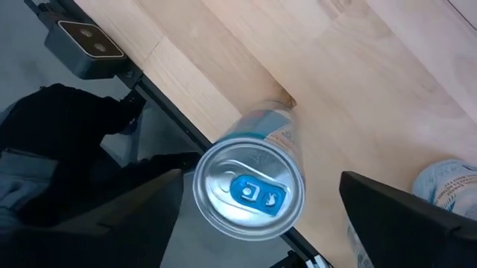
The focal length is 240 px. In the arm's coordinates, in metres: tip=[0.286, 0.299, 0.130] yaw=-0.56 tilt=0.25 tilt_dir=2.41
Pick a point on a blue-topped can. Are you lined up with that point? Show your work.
Blue-topped can: pixel (249, 179)
Going straight down, the gripper lands at: (264, 174)
Error right in the image ≈ -0.006 m
Error up in the image ≈ -0.003 m
Image right, in the arm's axes = (cos(yaw), sin(yaw)) = (cos(-0.56), sin(-0.56)) = (0.847, -0.531)
Image up, in the arm's axes = (-sin(yaw), cos(yaw)) = (0.531, 0.847)
Move = error right · image right + error up · image up = -0.006 · (0.847, -0.531) + (-0.003) · (0.531, 0.847) = (-0.007, 0.001) m
Goal = tip + move = (0.286, 0.299) + (-0.007, 0.001) = (0.279, 0.300) m
Length of the move = √((-0.007)² + 0.001²) = 0.007 m
Lined up (within 0.02 m)? 0.007 < 0.02, so yes
